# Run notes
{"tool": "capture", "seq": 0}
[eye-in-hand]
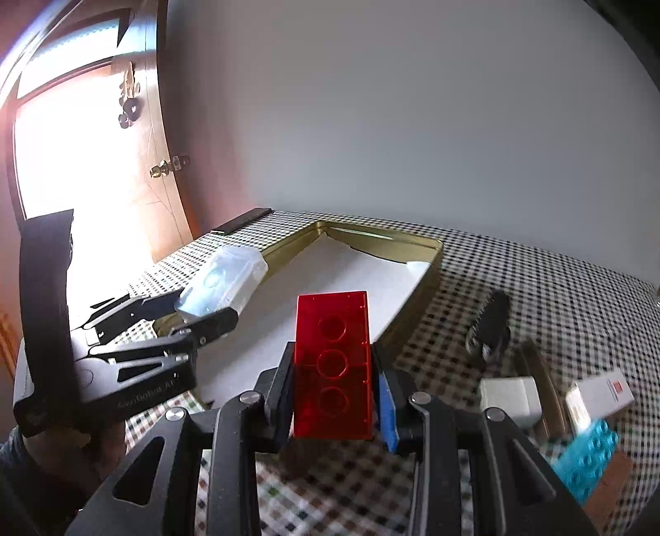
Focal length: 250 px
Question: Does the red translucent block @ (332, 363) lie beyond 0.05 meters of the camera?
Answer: Yes

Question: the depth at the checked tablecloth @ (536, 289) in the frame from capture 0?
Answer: About 0.24 meters

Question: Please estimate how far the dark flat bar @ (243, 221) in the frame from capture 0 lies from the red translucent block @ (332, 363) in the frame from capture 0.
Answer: About 0.55 meters

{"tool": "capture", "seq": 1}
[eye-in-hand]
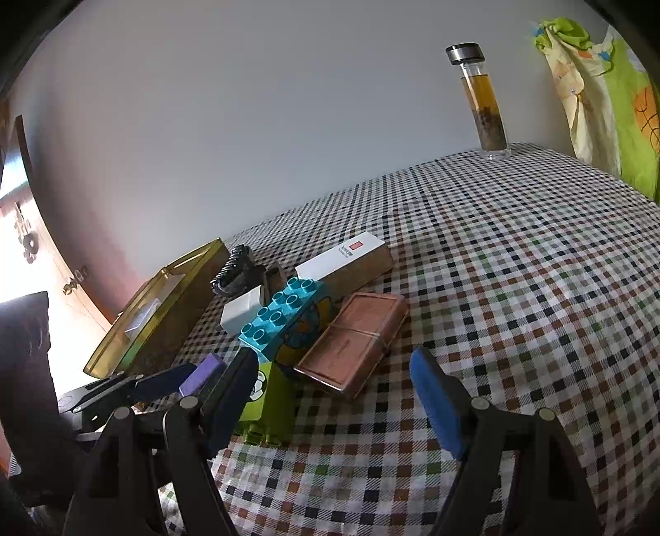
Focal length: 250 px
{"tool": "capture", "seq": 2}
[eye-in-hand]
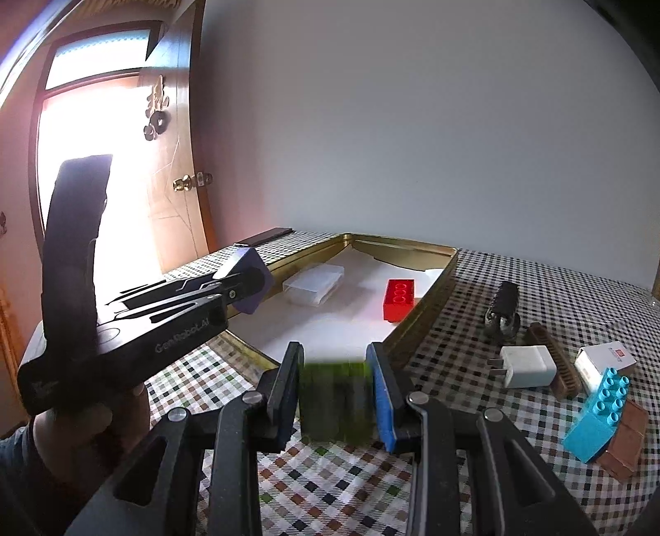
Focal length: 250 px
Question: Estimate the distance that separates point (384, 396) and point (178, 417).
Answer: About 0.07 meters

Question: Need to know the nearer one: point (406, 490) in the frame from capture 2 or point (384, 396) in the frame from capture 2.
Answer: Point (384, 396) in the frame from capture 2

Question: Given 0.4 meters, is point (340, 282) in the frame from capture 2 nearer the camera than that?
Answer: Yes

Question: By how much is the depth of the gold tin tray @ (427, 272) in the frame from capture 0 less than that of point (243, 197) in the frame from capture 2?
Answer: 0.59 meters

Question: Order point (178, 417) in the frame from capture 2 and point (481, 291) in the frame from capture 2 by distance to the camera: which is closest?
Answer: Point (178, 417) in the frame from capture 2

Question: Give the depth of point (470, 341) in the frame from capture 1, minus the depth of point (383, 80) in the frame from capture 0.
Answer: -0.21 meters

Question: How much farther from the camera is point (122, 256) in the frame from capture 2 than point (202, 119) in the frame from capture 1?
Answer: 0.65 meters

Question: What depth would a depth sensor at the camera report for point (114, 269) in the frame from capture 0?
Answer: About 1.05 meters

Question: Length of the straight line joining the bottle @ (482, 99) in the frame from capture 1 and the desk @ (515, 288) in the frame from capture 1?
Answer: About 0.36 meters

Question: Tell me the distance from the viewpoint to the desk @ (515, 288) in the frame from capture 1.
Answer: About 0.13 meters

